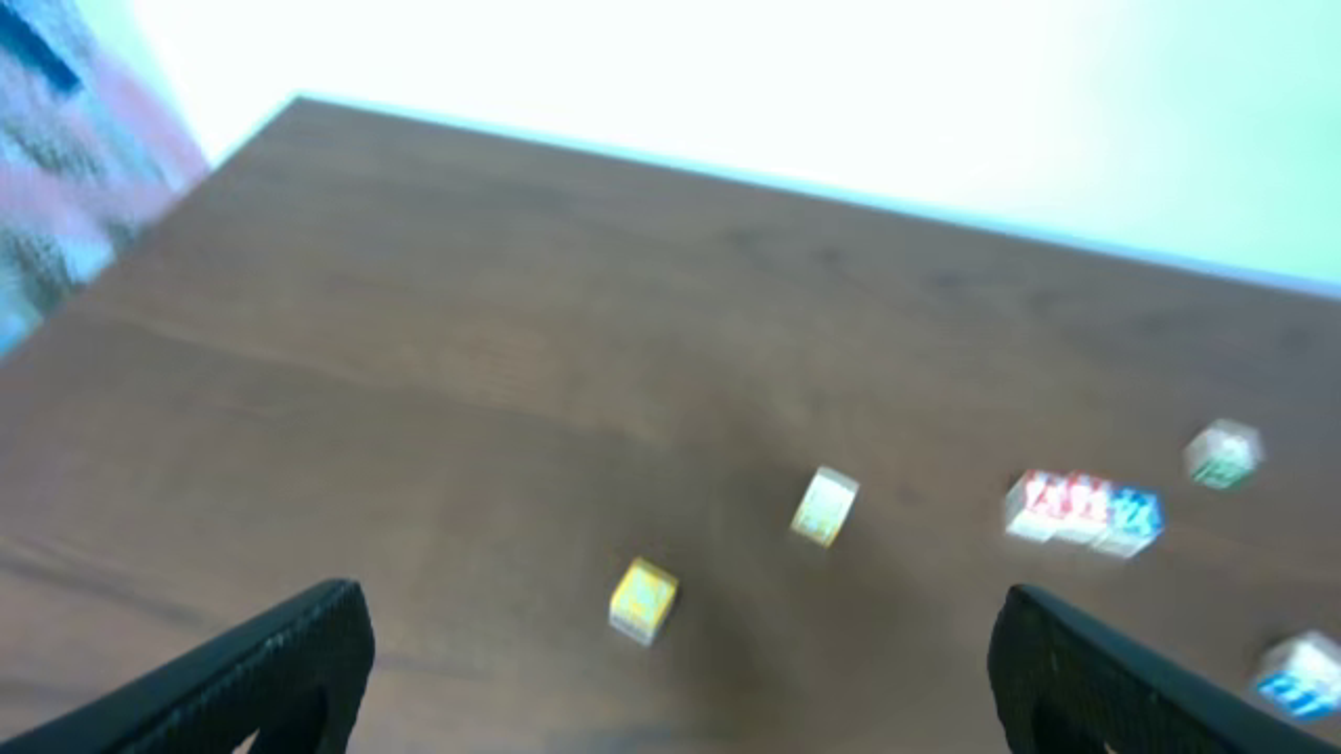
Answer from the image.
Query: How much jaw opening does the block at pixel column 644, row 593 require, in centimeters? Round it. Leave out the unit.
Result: 3
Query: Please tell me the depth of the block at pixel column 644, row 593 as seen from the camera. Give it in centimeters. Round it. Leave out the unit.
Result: 40
